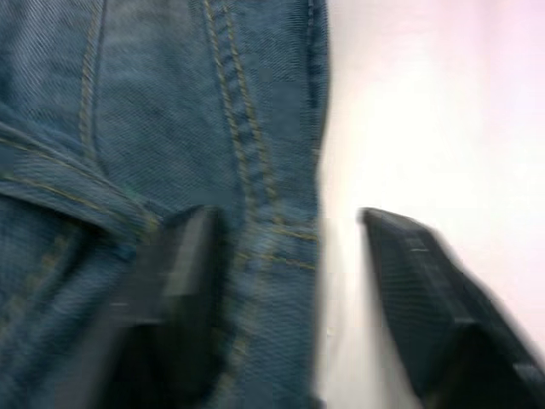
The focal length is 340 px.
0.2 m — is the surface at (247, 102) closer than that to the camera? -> Yes.
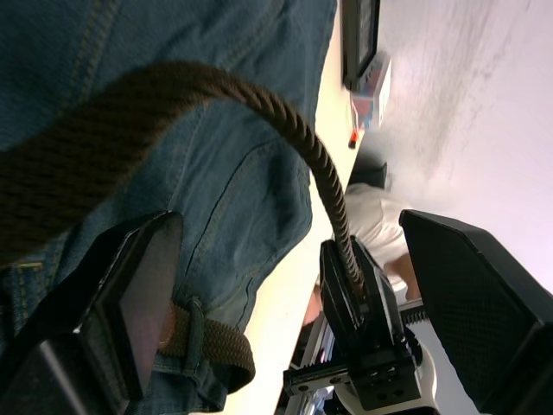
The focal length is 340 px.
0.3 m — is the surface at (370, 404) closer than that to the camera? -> Yes.
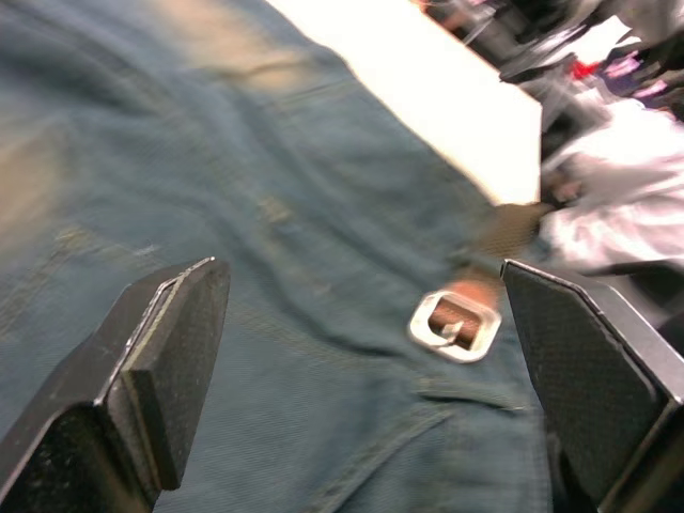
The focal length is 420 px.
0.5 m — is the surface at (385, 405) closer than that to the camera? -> Yes.
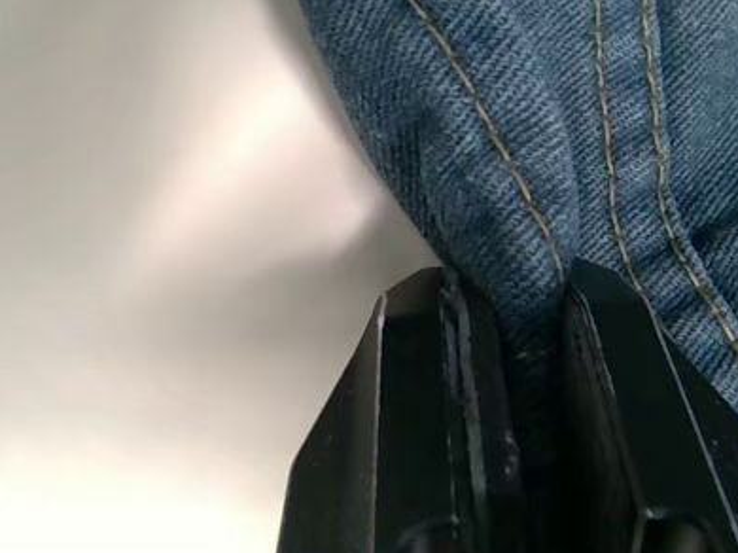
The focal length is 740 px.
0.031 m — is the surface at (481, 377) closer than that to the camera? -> No.
